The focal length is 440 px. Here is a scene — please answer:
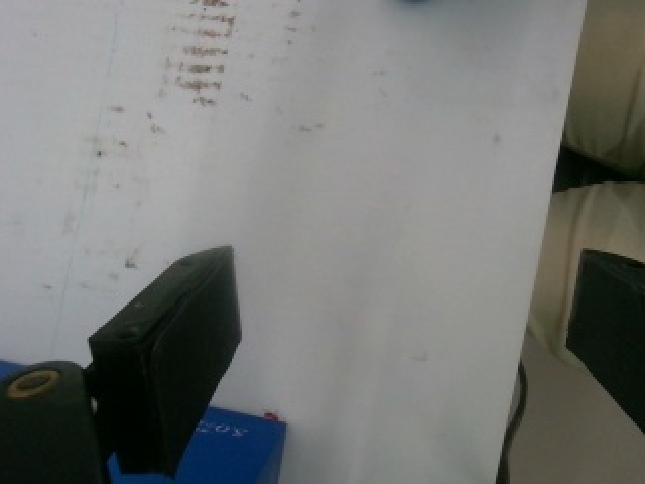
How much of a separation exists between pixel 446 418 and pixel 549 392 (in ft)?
2.212

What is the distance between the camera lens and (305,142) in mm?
289

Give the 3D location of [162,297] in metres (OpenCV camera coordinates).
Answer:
(-0.027, 0.010, 0.077)

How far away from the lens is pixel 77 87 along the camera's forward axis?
12.21 inches

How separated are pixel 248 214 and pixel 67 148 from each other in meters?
0.134

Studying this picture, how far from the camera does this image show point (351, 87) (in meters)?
0.286

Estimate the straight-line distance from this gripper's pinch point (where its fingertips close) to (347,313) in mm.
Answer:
175

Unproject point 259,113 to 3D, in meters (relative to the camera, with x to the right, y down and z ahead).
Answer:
(-0.041, -0.085, 0.293)

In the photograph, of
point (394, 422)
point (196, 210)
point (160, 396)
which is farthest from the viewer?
point (196, 210)

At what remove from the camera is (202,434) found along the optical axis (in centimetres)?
25.9

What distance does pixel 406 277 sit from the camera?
0.911 feet

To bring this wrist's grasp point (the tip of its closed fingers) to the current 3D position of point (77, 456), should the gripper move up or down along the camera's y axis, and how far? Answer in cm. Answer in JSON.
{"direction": "down", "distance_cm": 1.7}

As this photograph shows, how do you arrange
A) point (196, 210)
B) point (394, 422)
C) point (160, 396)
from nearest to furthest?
point (160, 396), point (394, 422), point (196, 210)

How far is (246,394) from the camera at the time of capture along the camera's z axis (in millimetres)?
289

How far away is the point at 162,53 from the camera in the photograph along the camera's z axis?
0.993ft

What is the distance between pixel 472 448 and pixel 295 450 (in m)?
0.113

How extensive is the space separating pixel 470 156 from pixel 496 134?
22mm

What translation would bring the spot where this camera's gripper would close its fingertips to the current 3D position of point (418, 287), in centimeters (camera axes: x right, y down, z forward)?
(4.2, 2.2, 16.5)

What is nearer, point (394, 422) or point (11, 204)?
point (394, 422)

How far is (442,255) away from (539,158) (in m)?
0.088

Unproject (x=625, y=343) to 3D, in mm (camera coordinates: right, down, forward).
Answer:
(57, 19, 77)

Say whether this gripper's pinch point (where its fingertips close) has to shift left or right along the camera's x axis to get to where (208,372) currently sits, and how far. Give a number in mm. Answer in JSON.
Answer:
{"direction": "left", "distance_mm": 41}

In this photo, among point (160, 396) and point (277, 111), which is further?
point (277, 111)

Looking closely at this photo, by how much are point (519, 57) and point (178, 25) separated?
22.8cm

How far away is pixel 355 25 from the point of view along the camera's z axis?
0.941 feet

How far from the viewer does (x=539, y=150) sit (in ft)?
0.885
